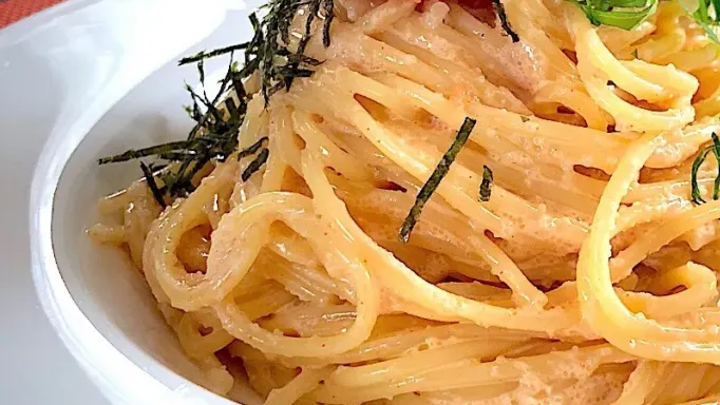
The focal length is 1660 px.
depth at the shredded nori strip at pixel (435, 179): 0.234 metres
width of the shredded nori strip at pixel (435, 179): 0.002 metres
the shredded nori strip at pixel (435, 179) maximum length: 0.020 metres
